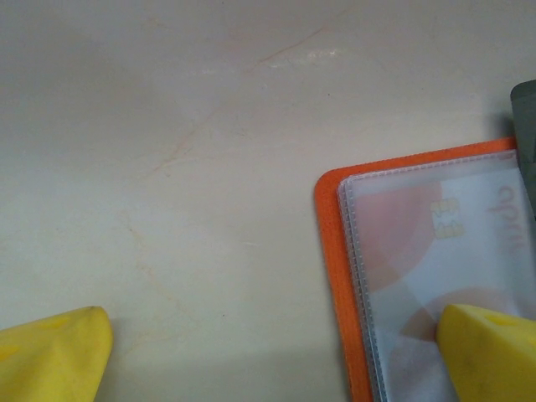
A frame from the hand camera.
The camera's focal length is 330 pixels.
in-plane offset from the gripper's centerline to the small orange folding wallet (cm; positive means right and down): (4.7, -1.9)
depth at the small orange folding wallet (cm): 10.1
